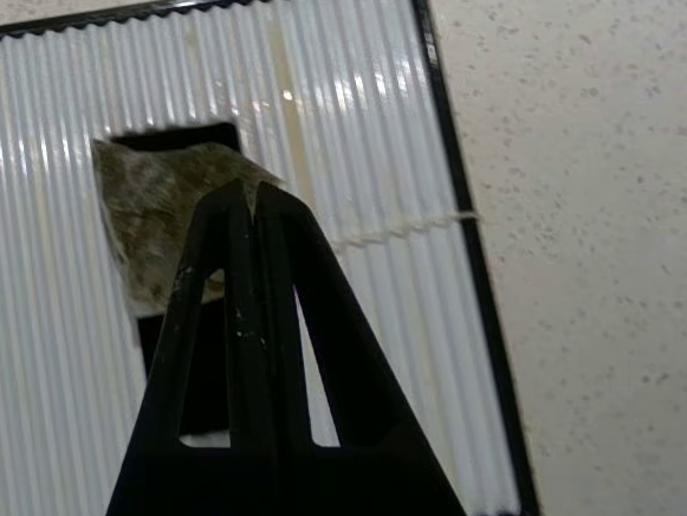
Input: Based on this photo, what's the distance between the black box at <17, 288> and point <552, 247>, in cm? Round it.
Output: 25
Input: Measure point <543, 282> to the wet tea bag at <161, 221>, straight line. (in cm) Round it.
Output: 22
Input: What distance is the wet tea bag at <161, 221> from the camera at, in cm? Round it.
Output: 18
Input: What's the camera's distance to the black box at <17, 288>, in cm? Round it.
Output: 17
